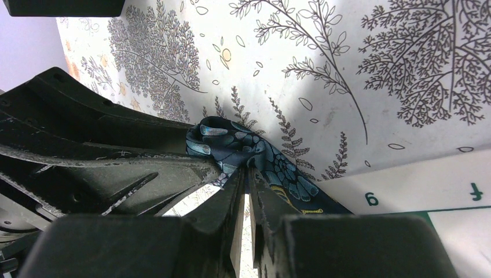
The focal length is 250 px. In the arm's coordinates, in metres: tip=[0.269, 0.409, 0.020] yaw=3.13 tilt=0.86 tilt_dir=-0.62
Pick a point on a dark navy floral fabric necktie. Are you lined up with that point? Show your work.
Dark navy floral fabric necktie: at (220, 140)
Spot straight below the gripper: (246, 172)
Offset right in the image ≈ -0.017 m
Offset up in the image ≈ 0.017 m
Image right, in the arm's axes = (cos(yaw), sin(yaw)) = (cos(3.13), sin(3.13)) = (-1.000, 0.012)
Image up, in the arm's axes = (-sin(yaw), cos(yaw)) = (-0.012, -1.000)
Move = offset right · image right + offset up · image up = -0.017 · (-1.000, 0.012) + 0.017 · (-0.012, -1.000) = (0.017, -0.017) m
New position = tip + move = (0.269, 0.409) + (0.017, -0.017) = (0.286, 0.392) m
Distance to move = √(0.017² + (-0.017)²) = 0.024 m
Lined up (within 0.02 m)? 0.024 ≥ 0.02, so no
